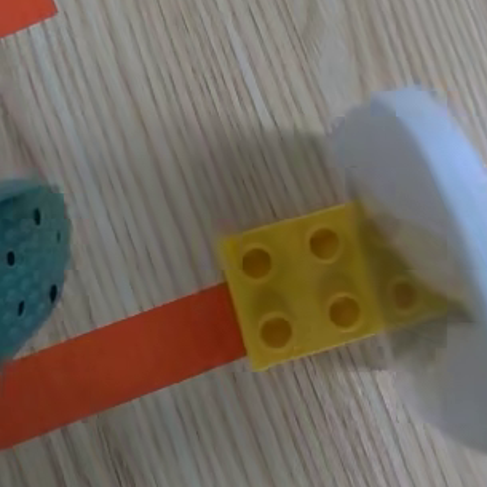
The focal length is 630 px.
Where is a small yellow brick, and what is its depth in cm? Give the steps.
Pixel: (312, 283)
Endpoints: (311, 213), (351, 343)
Span in pixels = sqrt((351 - 311)^2 + (343 - 213)^2) = 136 px
True span: about 3.1 cm
Depth = focal length * true span / span in pixels = 630 * 3.1 / 136 = 14.4 cm
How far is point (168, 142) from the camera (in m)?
0.17
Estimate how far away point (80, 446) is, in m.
0.16
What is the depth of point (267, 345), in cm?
14.4
